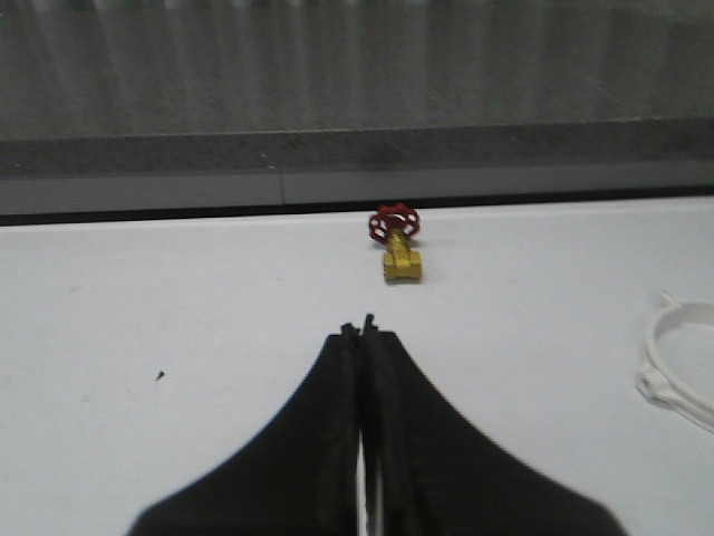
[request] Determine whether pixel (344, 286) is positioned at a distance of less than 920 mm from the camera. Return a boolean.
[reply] True
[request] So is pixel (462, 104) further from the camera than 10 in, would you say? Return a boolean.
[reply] True
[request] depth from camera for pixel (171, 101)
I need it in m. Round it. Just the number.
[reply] 0.63
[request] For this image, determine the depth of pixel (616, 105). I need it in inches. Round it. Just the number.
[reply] 24
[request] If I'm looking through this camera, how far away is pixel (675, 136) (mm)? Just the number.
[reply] 591
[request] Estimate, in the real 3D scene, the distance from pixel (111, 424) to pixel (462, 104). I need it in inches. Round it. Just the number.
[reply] 18
